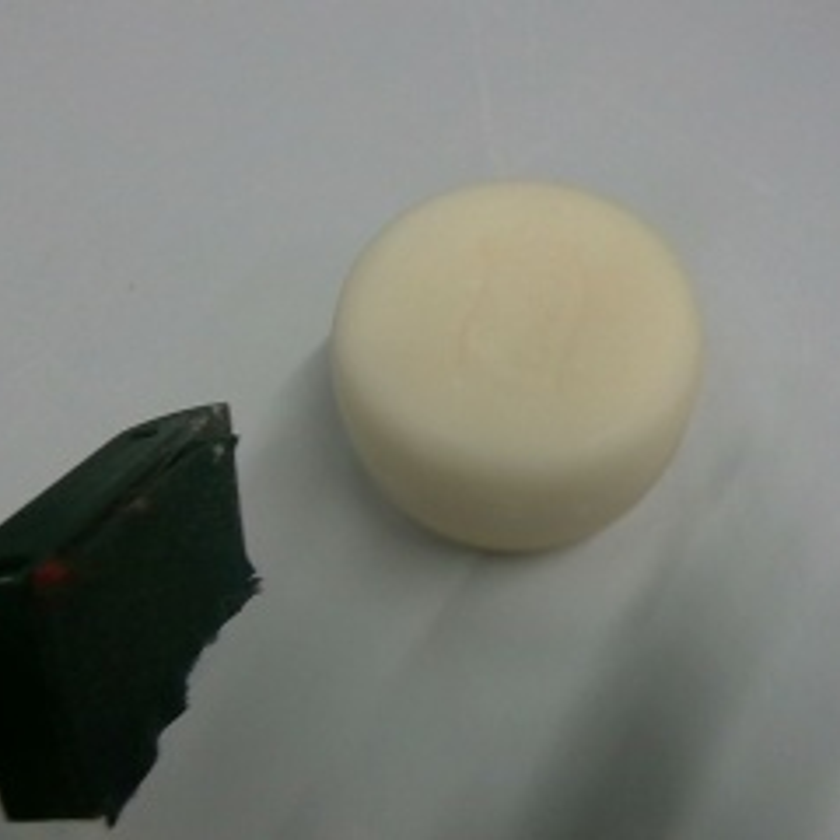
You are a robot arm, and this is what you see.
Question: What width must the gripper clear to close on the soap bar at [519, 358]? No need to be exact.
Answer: About 61 mm.

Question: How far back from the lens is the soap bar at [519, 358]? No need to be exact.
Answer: Close to 121 mm.

